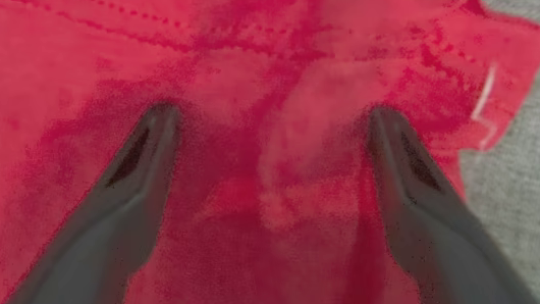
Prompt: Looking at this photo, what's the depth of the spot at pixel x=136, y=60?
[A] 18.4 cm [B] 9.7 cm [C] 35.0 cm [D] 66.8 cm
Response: B

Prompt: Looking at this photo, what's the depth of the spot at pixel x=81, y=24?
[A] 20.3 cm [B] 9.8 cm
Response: B

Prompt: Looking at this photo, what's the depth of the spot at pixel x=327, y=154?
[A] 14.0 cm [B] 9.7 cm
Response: B

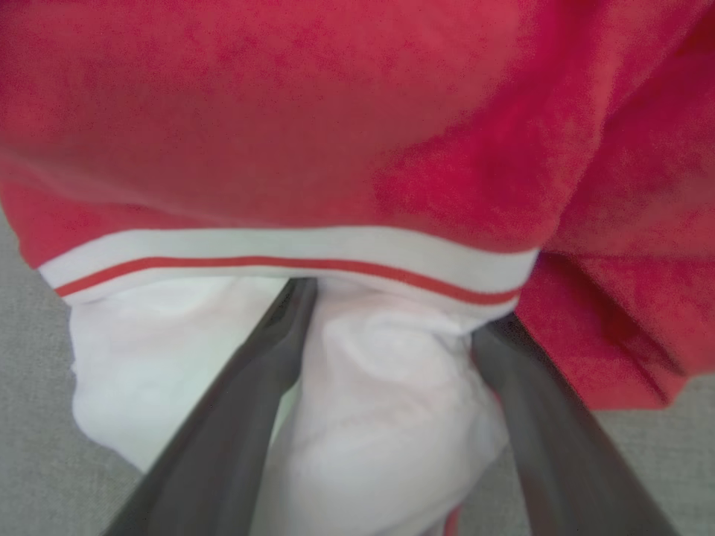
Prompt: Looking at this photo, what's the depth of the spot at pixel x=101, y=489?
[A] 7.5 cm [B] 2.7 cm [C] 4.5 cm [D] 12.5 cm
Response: D

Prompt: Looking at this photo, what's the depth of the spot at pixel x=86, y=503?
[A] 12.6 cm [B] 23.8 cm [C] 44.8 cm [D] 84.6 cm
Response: A

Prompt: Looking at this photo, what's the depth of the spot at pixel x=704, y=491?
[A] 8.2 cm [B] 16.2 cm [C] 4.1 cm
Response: A

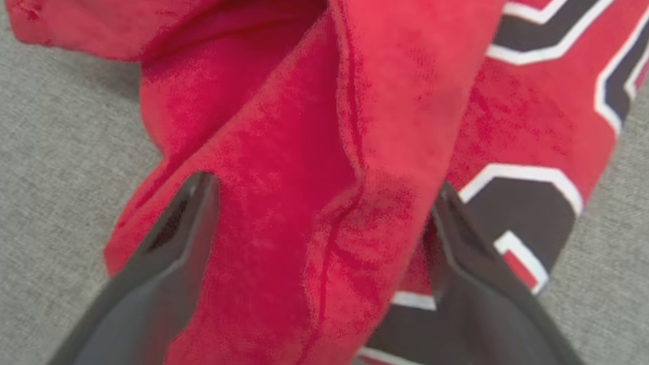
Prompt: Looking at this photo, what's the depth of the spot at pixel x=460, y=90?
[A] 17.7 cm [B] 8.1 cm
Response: B

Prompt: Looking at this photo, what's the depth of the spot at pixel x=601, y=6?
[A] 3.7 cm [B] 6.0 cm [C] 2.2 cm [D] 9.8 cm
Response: D

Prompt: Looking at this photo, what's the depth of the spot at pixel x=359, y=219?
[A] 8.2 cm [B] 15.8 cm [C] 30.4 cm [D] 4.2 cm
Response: A

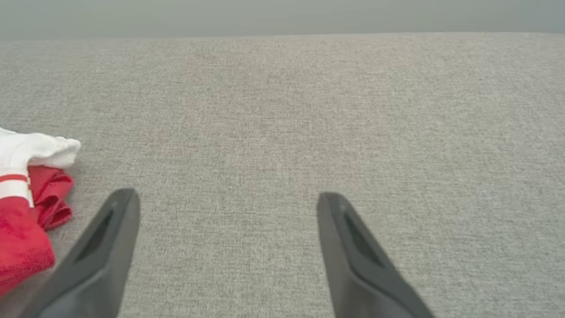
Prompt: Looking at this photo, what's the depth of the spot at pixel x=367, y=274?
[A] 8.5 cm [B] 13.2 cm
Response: A

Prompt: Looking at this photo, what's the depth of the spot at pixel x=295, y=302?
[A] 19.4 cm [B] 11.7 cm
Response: A

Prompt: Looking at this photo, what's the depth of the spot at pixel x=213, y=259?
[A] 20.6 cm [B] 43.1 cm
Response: A

